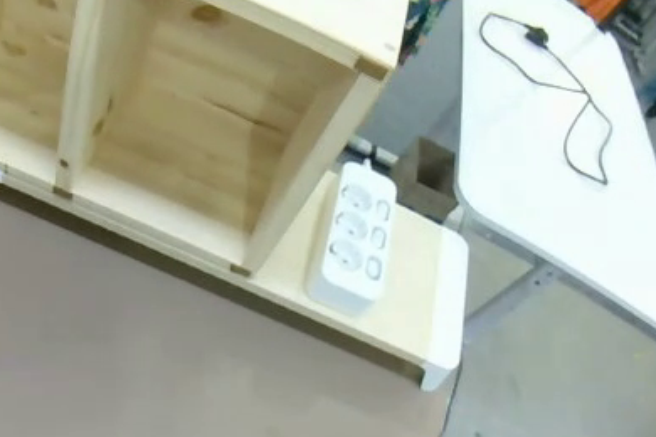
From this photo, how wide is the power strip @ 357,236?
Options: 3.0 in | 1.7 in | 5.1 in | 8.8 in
3.0 in
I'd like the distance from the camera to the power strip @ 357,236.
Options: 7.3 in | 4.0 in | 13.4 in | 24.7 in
24.7 in
